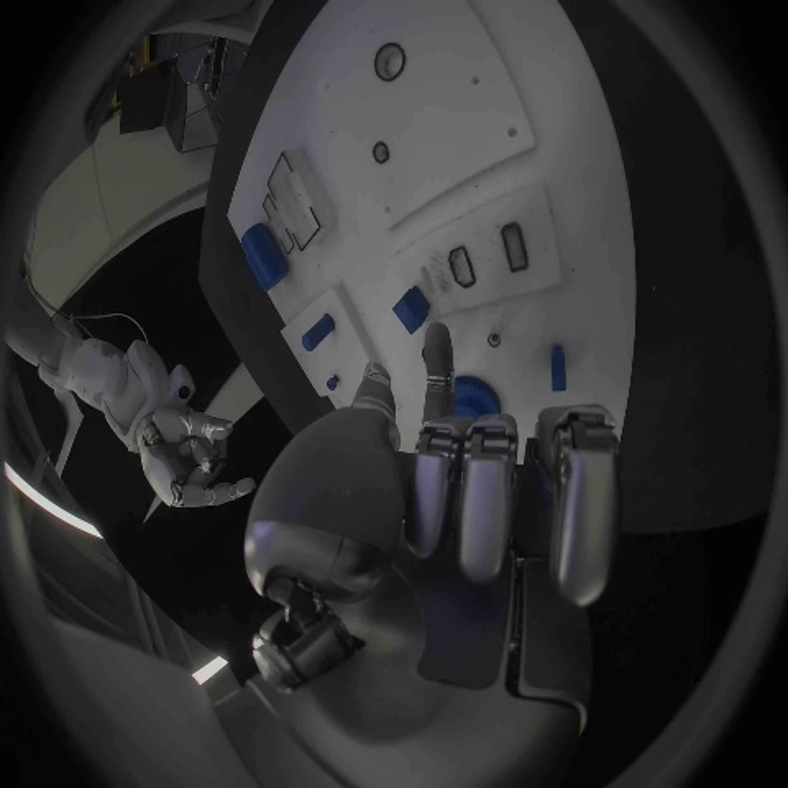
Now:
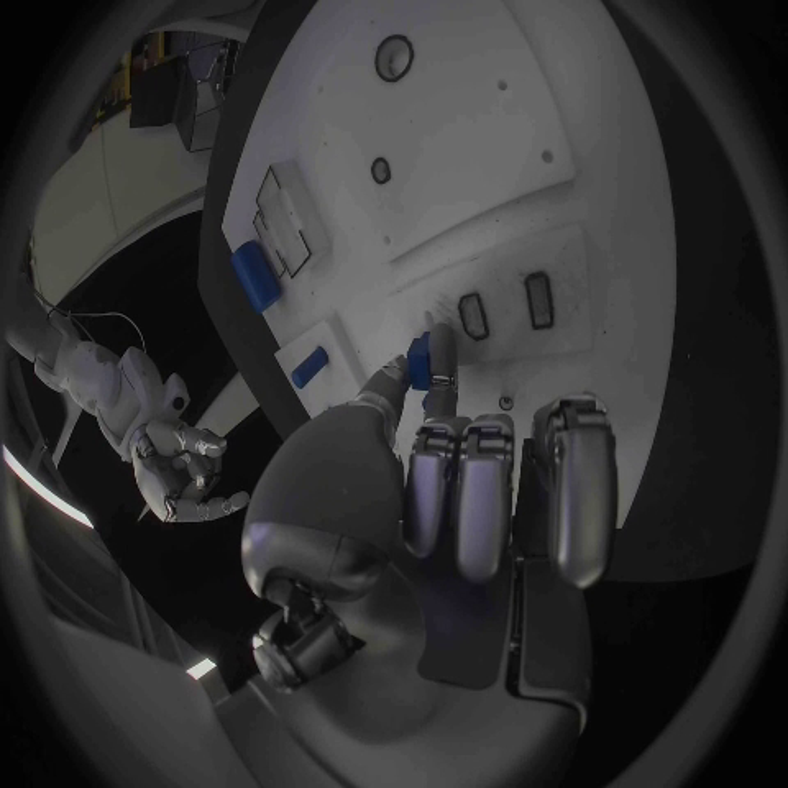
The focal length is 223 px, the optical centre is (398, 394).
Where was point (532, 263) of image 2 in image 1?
[506, 217]
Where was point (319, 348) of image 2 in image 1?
[326, 315]
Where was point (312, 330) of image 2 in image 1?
[319, 300]
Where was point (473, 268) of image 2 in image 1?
[459, 225]
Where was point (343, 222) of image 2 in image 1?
[348, 198]
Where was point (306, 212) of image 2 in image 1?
[314, 192]
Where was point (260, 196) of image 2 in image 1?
[271, 179]
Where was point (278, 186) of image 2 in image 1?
[289, 169]
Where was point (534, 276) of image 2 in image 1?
[508, 227]
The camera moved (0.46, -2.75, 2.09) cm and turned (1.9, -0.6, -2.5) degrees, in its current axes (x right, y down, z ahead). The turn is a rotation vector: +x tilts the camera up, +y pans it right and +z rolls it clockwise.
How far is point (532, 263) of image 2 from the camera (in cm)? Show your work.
Match in image 1: (506, 217)
Lens distortion: too large to triangulate
Estimated depth ≈ 8.7 cm
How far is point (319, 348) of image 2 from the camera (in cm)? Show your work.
Match in image 1: (326, 315)
Lens distortion: too large to triangulate
Estimated depth ≈ 20.7 cm
